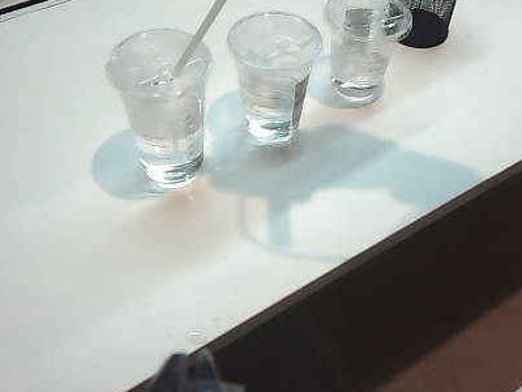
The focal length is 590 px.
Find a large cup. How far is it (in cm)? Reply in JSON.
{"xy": [162, 101], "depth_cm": 52.1}
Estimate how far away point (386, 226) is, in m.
0.594
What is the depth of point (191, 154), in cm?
60.0
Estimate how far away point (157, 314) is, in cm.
52.8
